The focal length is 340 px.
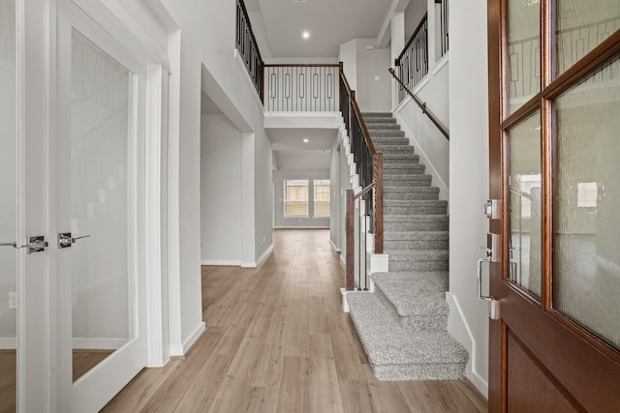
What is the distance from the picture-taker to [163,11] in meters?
2.15

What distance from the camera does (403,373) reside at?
85.4 inches

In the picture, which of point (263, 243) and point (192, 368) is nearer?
point (192, 368)

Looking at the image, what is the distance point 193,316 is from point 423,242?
2415 mm

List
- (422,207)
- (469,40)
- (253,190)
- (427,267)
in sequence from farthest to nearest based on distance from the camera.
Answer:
(253,190), (422,207), (427,267), (469,40)

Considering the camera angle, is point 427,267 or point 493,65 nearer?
point 493,65

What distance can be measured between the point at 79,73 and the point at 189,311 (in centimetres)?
179

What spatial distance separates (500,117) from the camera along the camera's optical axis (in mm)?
1116

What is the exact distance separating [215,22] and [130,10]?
5.11 feet

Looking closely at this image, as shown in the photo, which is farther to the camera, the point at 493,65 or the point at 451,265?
the point at 451,265

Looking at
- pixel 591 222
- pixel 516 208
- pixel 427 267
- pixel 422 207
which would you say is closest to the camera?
pixel 591 222

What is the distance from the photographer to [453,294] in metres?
2.37

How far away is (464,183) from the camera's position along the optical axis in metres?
2.19

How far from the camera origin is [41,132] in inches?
53.9

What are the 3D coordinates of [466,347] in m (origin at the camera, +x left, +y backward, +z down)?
(-1.00, -2.17, 0.90)

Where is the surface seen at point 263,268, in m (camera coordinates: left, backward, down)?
(0.80, -5.79, 1.06)

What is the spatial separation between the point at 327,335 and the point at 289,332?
34cm

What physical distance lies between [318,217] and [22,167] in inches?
525

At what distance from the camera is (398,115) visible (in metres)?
6.66

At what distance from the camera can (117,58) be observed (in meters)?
1.91

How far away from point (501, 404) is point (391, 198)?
3488 mm

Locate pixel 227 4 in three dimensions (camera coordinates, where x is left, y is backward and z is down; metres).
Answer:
(0.91, -3.75, -2.23)

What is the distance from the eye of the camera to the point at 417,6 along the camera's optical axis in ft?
23.0
